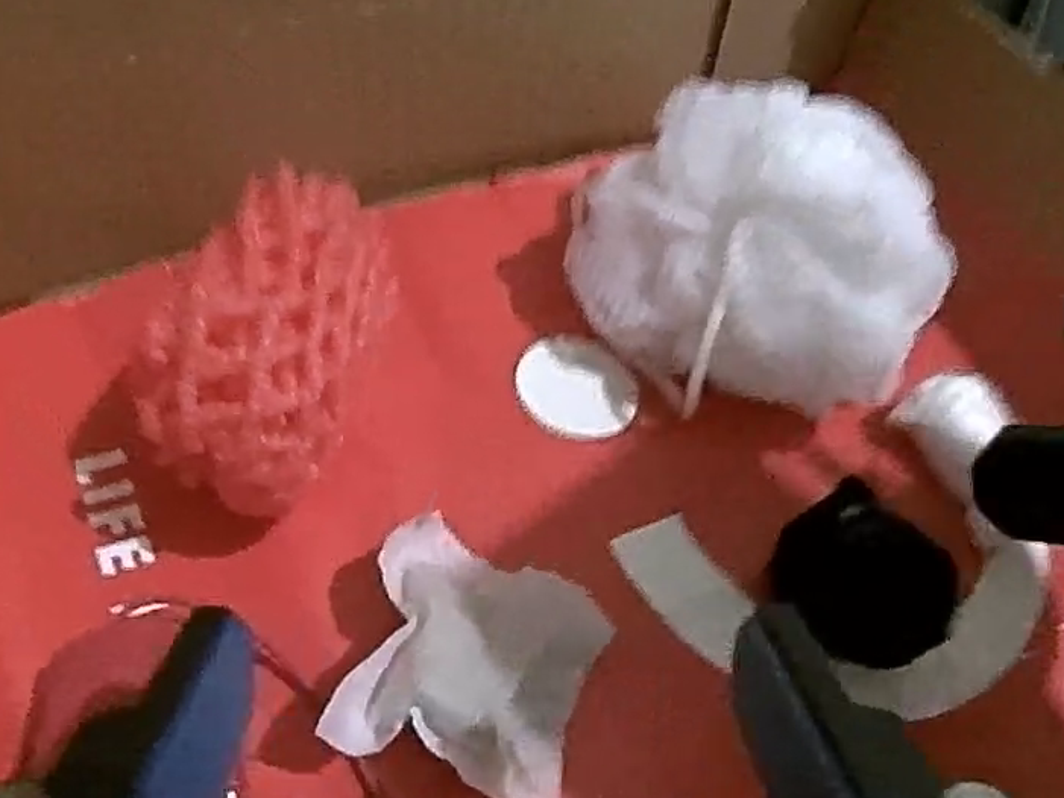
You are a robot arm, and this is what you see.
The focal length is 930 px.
Wedging a spacer between the crumpled white tissue and the white bath pouf, should it be placed just right or left of the white bath pouf in the image? -> left
After mirroring the image horizontally, which of the two has the smaller x coordinate, the white bath pouf or the crumpled white tissue? -> the white bath pouf
Panning which way, right or left, would bring the open cardboard box near (187, 47) through the centre of the view before it exits? -> left
If you had to point to where the open cardboard box near (187, 47) isn't, would you point left or right of centre? -> right
